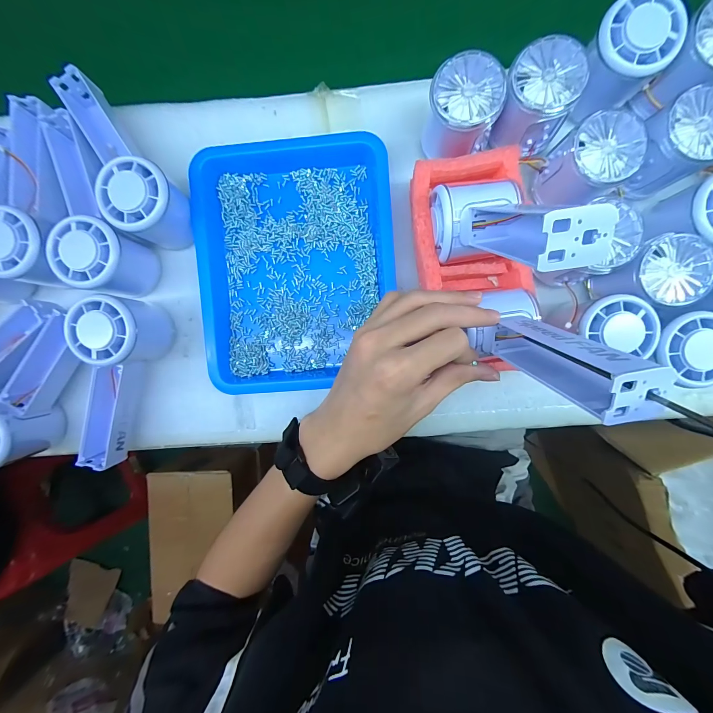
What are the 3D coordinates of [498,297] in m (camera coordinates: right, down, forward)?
(0.114, -0.047, 0.245)

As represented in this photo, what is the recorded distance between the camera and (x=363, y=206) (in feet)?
0.940

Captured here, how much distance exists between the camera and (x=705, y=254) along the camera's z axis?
224mm

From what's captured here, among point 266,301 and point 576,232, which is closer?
point 576,232

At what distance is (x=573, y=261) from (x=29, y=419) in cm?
43.1

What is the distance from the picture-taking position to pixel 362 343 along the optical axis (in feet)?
0.616

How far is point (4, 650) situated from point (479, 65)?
171.7cm

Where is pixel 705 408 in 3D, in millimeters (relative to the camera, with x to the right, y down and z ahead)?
(331, 49, 288)

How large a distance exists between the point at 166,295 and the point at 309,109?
224 mm

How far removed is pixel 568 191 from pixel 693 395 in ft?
0.748

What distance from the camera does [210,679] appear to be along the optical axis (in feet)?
0.674

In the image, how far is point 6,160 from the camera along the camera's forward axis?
258 millimetres

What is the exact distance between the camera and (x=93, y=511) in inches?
46.88

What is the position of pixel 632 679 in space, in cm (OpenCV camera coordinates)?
(15.8, 18.5, 17.4)

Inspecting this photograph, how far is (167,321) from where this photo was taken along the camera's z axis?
0.976 ft

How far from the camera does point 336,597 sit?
0.893 ft

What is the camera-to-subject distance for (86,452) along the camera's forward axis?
27.2 cm

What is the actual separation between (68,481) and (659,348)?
155.7cm

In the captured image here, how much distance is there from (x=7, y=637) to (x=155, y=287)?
139.0 cm

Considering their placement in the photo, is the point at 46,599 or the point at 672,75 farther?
the point at 46,599

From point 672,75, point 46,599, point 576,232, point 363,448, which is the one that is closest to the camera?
point 576,232

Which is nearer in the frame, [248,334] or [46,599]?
[248,334]

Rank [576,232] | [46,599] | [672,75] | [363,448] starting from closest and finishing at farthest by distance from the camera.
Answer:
[576,232] < [363,448] < [672,75] < [46,599]
